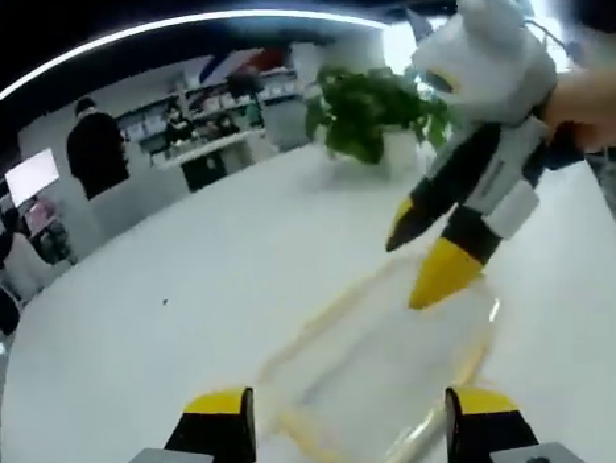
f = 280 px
At what distance from the camera does pixel (521, 131) appear? (Unit: millimeters) -> 116mm.
Depth difference? pixel (235, 52) vs. pixel (216, 331). (Unit: millimeters) -> 2973mm.
Compute the depth of pixel (275, 73) in camera coordinates. (Unit: millimeters) -> 3649mm.
Quick one: depth of pixel (385, 108)? (Unit: millimeters) -> 547mm.
Depth ordering question: pixel (389, 94) in front of pixel (484, 37) relative to the camera? -> Nope.
